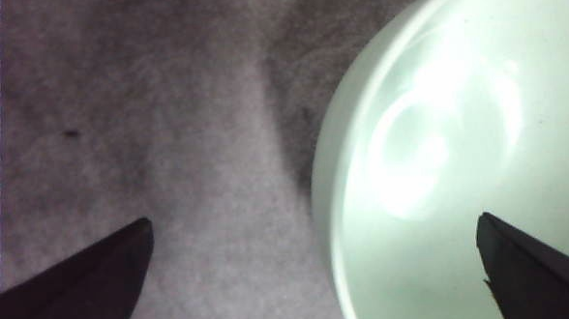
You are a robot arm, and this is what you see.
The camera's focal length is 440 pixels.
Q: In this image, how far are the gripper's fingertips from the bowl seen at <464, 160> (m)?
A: Around 0.079 m, I'd say.
